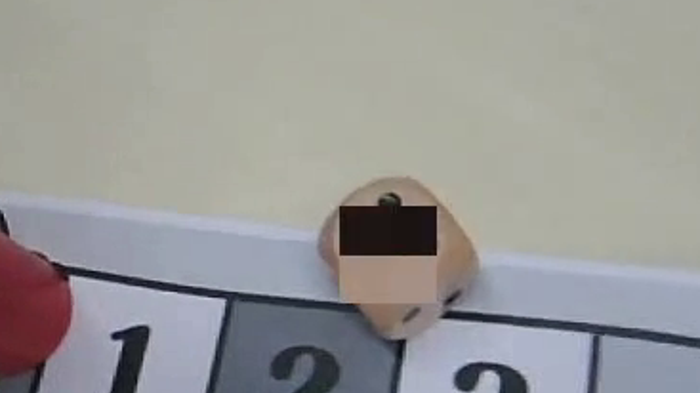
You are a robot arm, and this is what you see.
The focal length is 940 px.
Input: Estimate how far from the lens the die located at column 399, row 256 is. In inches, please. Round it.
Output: 8
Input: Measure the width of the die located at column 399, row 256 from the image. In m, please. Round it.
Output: 0.03
